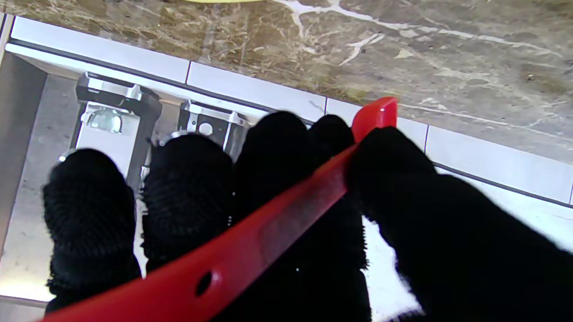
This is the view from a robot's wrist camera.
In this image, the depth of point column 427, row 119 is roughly 47.3 centimeters.
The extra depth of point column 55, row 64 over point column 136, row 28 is 10.0 centimeters.
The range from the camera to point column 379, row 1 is 22.5 centimeters.
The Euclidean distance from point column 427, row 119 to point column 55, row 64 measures 52.5 centimeters.
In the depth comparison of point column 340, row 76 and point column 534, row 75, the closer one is point column 534, row 75.
